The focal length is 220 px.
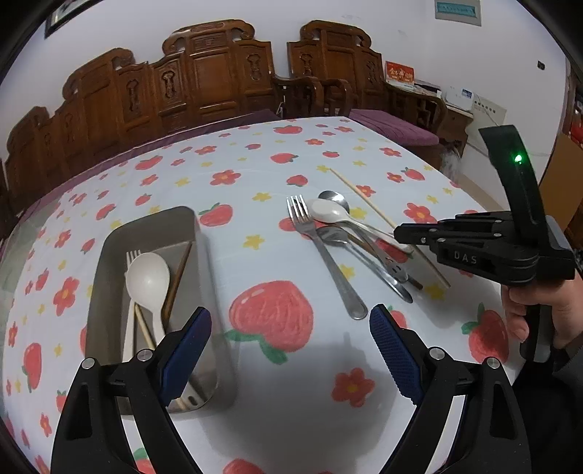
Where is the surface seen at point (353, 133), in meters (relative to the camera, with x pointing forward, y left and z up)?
(0.546, -0.174, 0.316)

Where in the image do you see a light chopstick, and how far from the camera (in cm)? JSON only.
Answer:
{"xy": [144, 328], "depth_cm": 17.6}

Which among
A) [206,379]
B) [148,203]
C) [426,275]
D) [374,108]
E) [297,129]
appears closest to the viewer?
[206,379]

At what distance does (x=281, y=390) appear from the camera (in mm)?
154

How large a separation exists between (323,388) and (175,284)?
0.179 m

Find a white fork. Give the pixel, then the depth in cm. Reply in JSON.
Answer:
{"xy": [133, 255], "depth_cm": 21.8}

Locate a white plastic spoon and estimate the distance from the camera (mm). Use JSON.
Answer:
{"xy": [148, 281], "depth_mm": 201}

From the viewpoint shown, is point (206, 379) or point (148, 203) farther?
point (148, 203)

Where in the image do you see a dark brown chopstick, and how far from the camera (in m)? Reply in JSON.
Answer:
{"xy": [179, 277], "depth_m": 0.224}

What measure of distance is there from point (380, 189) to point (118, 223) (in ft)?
1.494

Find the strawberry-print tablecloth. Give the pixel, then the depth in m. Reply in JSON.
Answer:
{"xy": [255, 175], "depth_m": 0.375}

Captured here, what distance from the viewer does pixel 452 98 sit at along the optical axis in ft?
3.553

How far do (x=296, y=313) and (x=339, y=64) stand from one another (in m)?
1.526

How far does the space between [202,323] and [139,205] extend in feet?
1.125

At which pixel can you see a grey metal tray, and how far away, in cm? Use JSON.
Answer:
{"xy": [109, 255], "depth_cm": 19.6}

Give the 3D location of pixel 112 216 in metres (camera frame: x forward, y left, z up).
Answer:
(0.316, 0.331, 0.059)

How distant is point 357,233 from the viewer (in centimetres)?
26.8

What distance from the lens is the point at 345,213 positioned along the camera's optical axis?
0.273 m

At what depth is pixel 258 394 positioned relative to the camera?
152 mm

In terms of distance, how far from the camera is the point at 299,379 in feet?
0.528

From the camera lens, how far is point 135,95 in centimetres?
78.5

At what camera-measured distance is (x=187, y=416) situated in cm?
13.2
